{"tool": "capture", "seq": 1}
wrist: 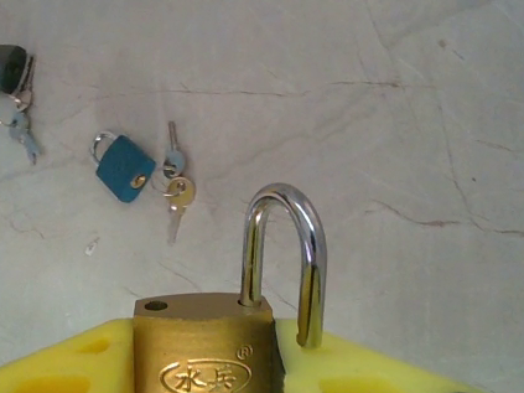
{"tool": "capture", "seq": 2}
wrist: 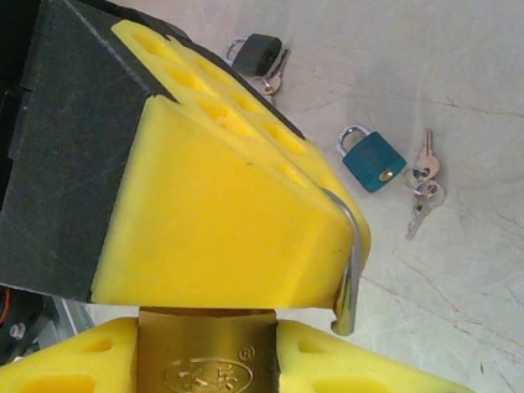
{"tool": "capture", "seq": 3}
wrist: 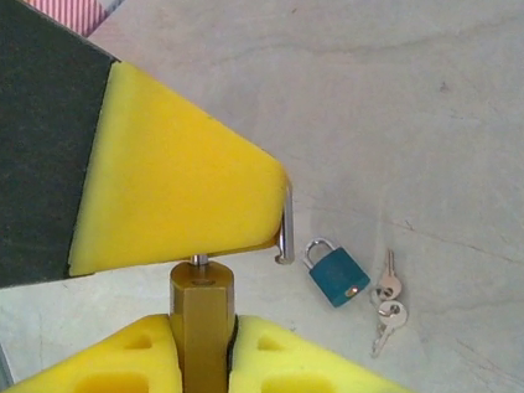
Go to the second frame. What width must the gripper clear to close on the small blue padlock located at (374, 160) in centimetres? 2.4 centimetres.
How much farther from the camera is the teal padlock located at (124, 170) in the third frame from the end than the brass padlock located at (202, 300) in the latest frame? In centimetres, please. 15.1 centimetres.
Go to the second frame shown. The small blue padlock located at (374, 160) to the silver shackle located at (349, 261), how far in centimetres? 18.9 centimetres.
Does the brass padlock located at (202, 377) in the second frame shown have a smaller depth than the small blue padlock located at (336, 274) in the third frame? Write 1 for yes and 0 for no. 1
